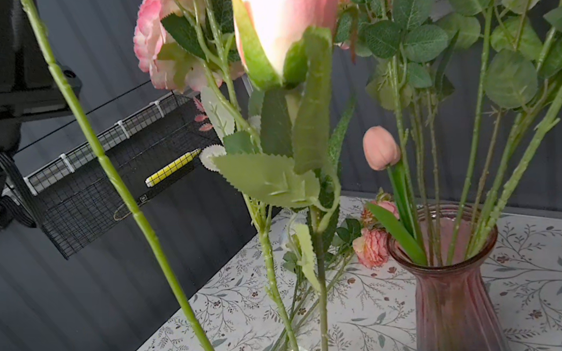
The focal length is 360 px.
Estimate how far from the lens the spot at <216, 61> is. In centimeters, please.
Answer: 23.0cm
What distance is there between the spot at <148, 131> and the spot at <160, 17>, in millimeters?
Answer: 575mm
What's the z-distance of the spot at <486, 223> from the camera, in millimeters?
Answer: 330mm
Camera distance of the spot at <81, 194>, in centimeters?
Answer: 68.1cm
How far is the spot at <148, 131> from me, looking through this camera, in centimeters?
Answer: 76.5cm
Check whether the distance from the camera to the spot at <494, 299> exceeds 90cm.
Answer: No
